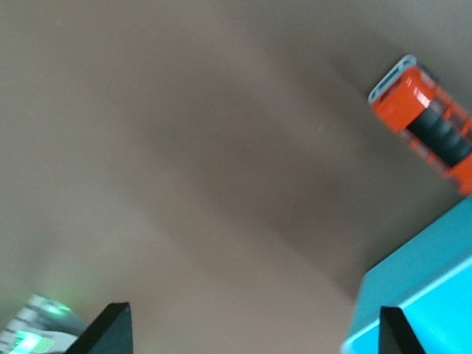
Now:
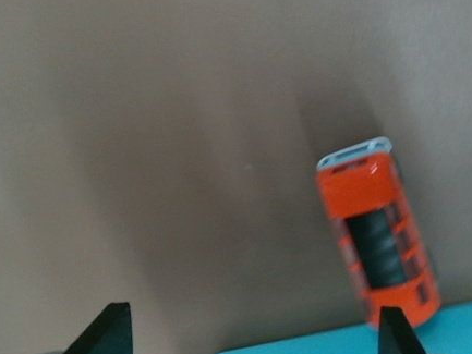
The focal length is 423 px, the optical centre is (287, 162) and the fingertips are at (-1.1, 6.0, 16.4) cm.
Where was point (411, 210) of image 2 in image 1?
[452, 97]
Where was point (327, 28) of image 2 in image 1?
out of view
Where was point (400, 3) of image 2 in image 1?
out of view
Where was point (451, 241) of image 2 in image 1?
out of view
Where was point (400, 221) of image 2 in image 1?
[447, 109]
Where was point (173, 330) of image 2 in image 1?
[327, 271]
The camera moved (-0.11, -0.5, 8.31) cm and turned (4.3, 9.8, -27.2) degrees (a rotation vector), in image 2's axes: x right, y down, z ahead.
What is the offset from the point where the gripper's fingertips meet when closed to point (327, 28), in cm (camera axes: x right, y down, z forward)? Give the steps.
In image 1: out of view, so can't triangulate
Depth by eye: about 28.5 cm
Right of the camera = (x - centre x) * depth / focal length = (327 - 287) * 28.5 / 423 = 2.7 cm
Down from the camera = (y - centre y) * depth / focal length = (28 - 162) * 28.5 / 423 = -9.0 cm
Offset = (right, down, depth) - fingertips = (2.7, -9.0, 28.5) - (-1.1, 6.0, 16.4) = (3.8, -15.0, 12.1) cm
Between the fingers? no
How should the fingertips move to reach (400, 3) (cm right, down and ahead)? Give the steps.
In image 1: out of view, so can't triangulate
Depth by eye: about 27.2 cm
Right of the camera = (x - centre x) * depth / focal length = (400 - 287) * 27.2 / 423 = 7.3 cm
Down from the camera = (y - centre y) * depth / focal length = (3 - 162) * 27.2 / 423 = -10.2 cm
Offset = (right, down, depth) - fingertips = (7.3, -10.2, 27.2) - (-1.1, 6.0, 16.4) = (8.4, -16.2, 10.8) cm
Between the fingers? no
